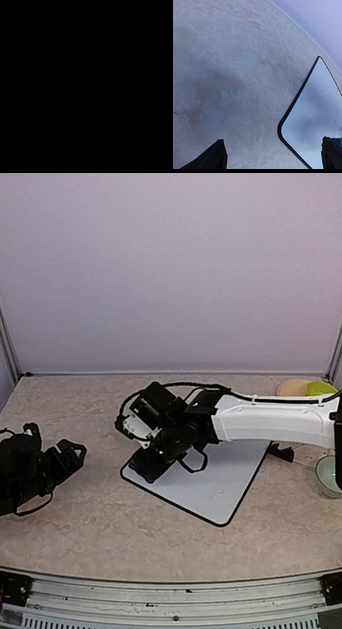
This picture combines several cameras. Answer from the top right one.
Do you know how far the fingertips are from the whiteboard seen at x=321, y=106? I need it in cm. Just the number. 31.9
